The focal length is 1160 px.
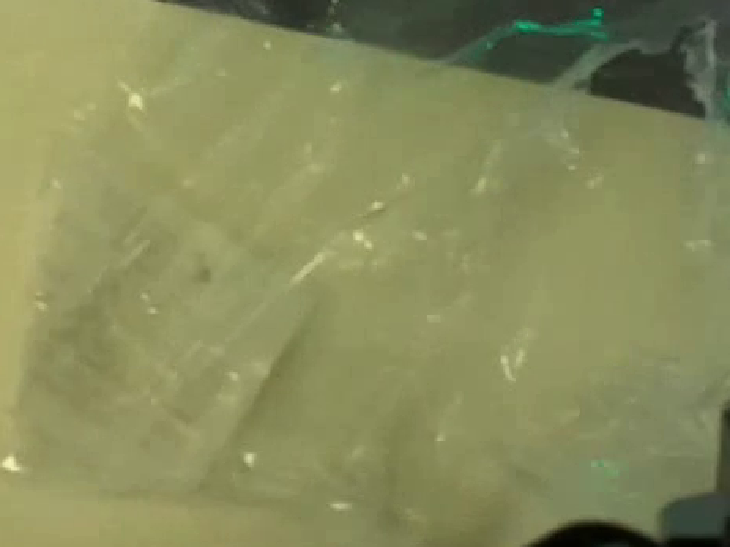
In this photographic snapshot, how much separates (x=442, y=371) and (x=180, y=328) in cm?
4.9

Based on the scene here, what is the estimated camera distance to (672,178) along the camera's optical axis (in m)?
0.242

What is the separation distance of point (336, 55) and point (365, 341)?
0.062m

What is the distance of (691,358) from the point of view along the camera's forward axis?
0.229 meters

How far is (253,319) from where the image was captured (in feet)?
0.733

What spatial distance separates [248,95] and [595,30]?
0.245 ft

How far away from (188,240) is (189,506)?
0.167ft

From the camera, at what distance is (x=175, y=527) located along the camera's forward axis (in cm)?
20.9

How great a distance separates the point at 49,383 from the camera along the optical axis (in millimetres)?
217

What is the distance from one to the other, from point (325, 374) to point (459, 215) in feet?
0.141

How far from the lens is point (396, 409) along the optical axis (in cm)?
22.1

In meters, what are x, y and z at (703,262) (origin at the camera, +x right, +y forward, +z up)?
(0.071, 0.236, 0.003)

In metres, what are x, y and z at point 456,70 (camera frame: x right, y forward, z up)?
(0.020, 0.247, 0.043)

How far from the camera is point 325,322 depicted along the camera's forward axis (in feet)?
0.738

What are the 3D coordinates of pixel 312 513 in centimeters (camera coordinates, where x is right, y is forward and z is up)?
(-0.9, 21.2, -4.4)

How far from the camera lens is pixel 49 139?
0.235 meters

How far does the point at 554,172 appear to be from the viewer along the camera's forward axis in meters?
0.241
